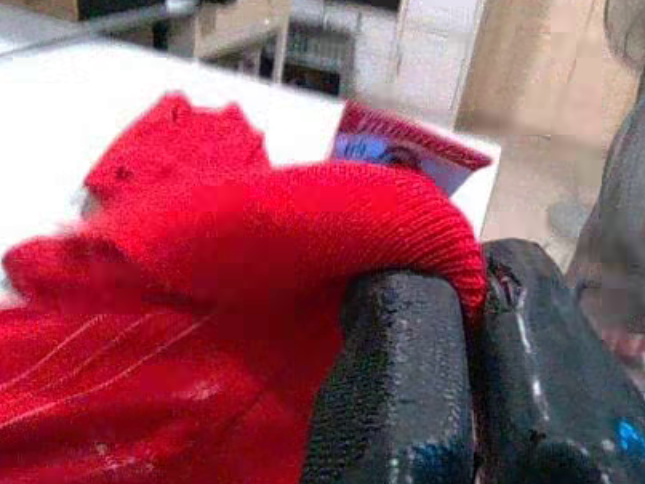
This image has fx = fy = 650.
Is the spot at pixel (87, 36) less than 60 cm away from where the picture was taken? No
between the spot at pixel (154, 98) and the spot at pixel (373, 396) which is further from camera The spot at pixel (154, 98)
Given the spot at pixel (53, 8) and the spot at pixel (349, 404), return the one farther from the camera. The spot at pixel (53, 8)
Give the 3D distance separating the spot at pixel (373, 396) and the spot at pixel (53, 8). 118.8 cm
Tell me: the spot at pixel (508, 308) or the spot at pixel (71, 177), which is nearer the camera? The spot at pixel (508, 308)
